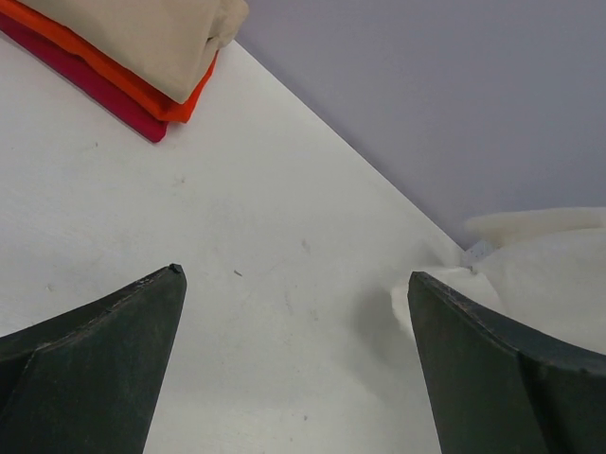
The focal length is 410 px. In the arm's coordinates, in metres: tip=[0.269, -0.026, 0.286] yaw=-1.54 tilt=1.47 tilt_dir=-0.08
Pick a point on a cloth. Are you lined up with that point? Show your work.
Cloth: pixel (161, 35)
Going straight down, the gripper lands at: (60, 380)
Error right in the image ≈ -0.025 m, after correcting for the viewing angle (in raw pixels, the point is right of the landing spot)
Error up in the image ≈ 0.326 m
Image right, in the arm's axes = (cos(yaw), sin(yaw)) = (cos(-1.54), sin(-1.54)) = (0.031, -1.000)
Image up, in the arm's axes = (-sin(yaw), cos(yaw)) = (1.000, 0.031)
Move = error right × image right + error up × image up = -0.025 × (0.031, -1.000) + 0.326 × (1.000, 0.031) = (0.325, 0.035) m
New position = tip + move = (0.269, -0.026) + (0.325, 0.035) = (0.594, 0.009) m
Length of the move = √(0.325² + 0.035²) = 0.327 m
Lined up (within 0.02 m)? 0.327 ≥ 0.02, so no
